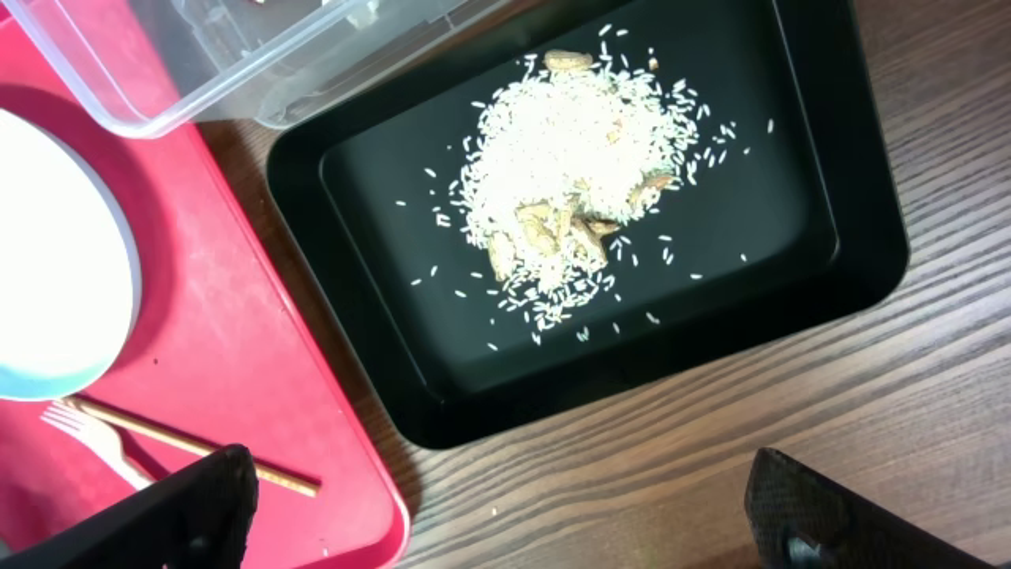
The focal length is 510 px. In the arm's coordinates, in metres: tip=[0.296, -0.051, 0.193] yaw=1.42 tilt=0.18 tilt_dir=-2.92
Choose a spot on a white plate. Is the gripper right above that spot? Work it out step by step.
White plate: at (68, 247)
Going straight down, the gripper lands at: (525, 254)
Gap right in the image ≈ -0.276 m
Gap up in the image ≈ -0.002 m
Image right, in the arm's axes = (cos(yaw), sin(yaw)) = (cos(1.42), sin(1.42)) = (0.150, 0.989)
Image up, in the arm's axes = (-sin(yaw), cos(yaw)) = (-0.989, 0.150)
Move = gap right * image right + gap up * image up = -0.276 * (0.150, 0.989) + (-0.002) * (-0.989, 0.150) = (-0.039, -0.273) m
New position = tip + move = (0.296, -0.051) + (-0.039, -0.273) = (0.257, -0.324) m
Distance to move = sqrt((-0.039)^2 + (-0.273)^2) = 0.276 m
Lined up (within 0.02 m)? 0.276 >= 0.02, so no
